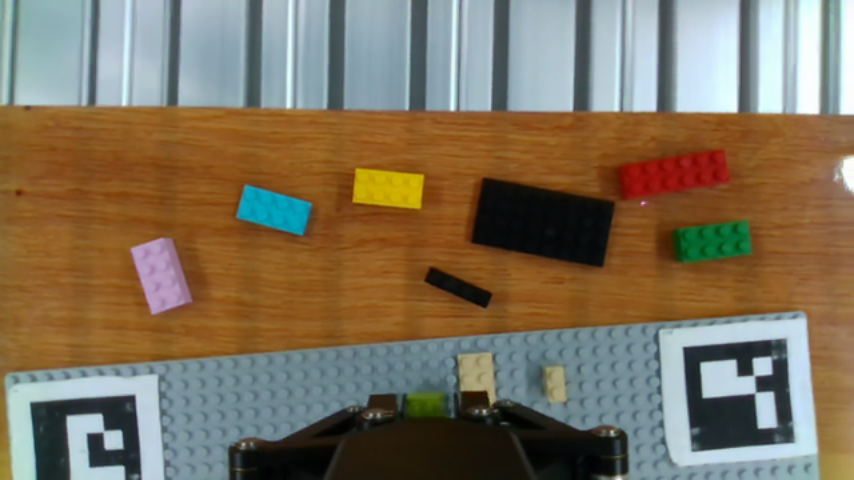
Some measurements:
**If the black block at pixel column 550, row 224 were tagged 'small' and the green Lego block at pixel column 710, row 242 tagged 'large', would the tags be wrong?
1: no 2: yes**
2

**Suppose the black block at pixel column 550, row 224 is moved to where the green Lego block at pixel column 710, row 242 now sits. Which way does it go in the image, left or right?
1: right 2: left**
1

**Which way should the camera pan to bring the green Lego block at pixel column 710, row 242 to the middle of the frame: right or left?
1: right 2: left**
1

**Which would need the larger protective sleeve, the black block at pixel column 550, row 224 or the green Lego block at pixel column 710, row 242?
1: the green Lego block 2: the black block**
2

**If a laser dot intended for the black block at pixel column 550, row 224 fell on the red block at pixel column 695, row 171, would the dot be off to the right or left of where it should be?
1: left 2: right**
2

